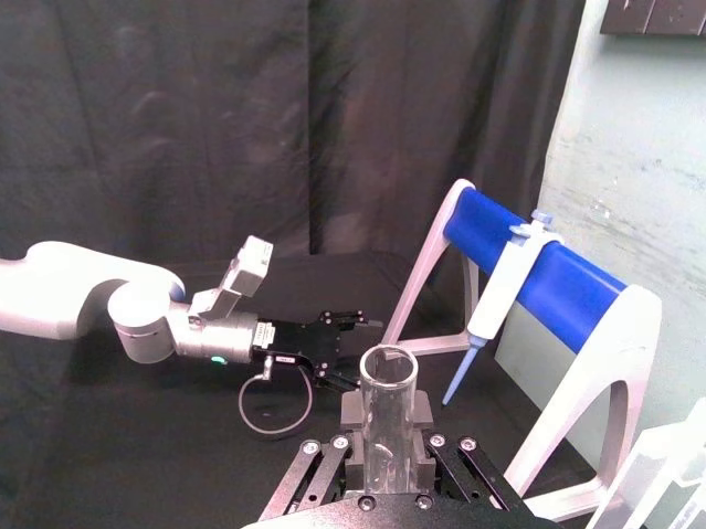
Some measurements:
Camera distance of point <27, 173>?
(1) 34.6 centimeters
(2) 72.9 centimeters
2
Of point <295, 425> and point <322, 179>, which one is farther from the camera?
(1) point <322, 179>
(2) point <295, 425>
1
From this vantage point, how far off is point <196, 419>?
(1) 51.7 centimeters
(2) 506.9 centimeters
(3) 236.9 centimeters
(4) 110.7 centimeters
1
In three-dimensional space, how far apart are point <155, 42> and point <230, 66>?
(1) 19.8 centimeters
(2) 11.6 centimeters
2
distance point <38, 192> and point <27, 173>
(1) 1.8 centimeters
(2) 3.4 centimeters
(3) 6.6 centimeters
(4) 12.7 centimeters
2
